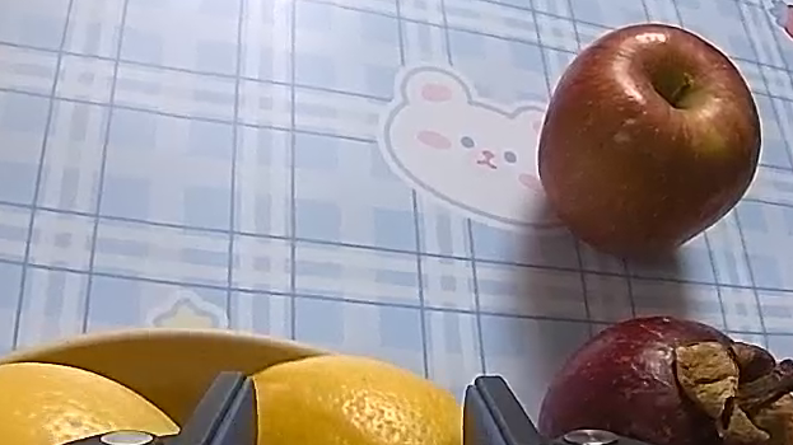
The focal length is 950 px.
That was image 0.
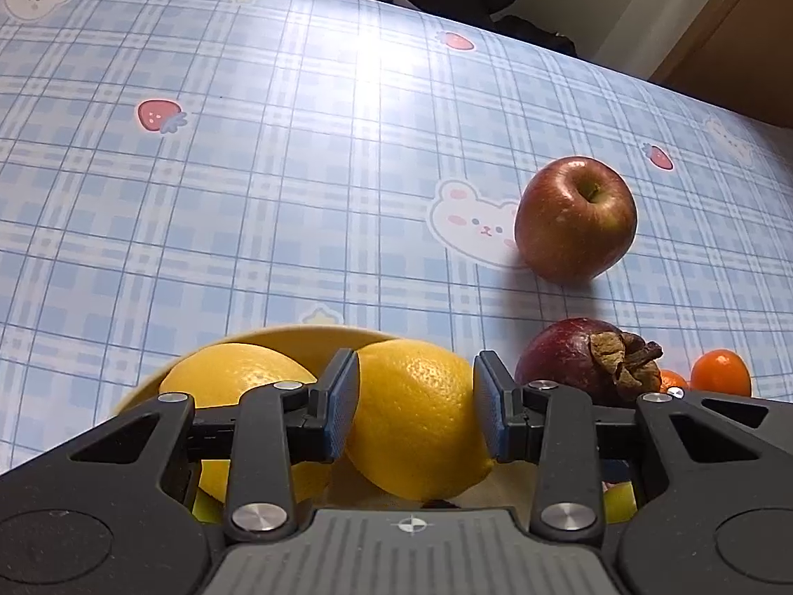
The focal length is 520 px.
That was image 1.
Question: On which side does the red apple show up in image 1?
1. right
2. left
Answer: 1

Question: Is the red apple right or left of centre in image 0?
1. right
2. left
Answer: 1

